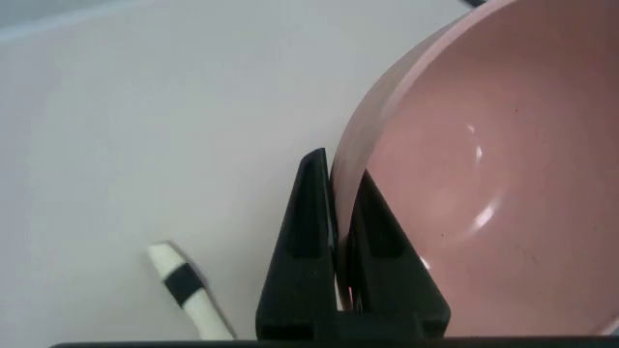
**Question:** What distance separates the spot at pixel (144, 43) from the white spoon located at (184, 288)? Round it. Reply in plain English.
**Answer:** Straight-line distance, the spot at pixel (144, 43) to the white spoon located at (184, 288): 0.30 meters.

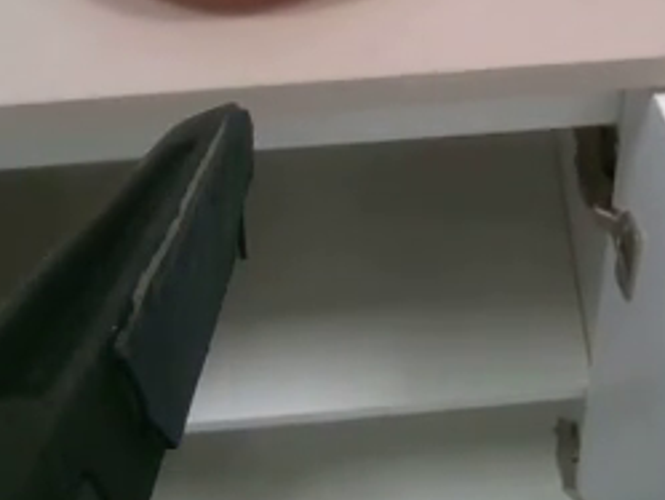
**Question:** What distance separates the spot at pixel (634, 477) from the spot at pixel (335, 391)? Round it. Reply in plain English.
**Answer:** Straight-line distance, the spot at pixel (634, 477) to the spot at pixel (335, 391): 0.22 meters.

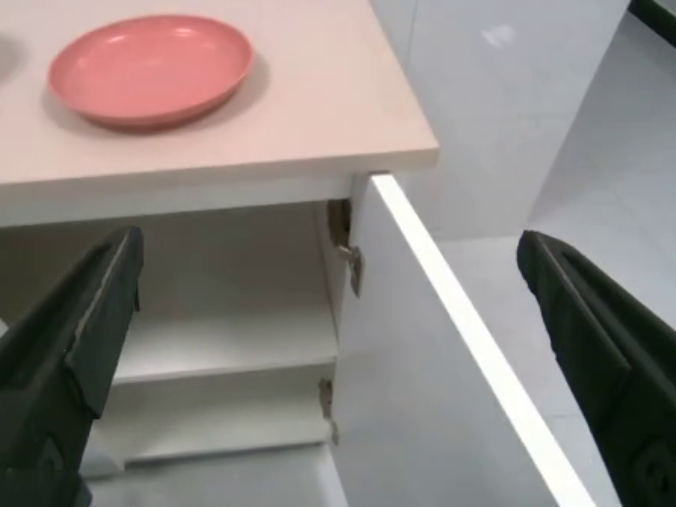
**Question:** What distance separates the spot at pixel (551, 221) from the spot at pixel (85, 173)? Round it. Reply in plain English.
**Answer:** Straight-line distance, the spot at pixel (551, 221) to the spot at pixel (85, 173): 1.31 meters.

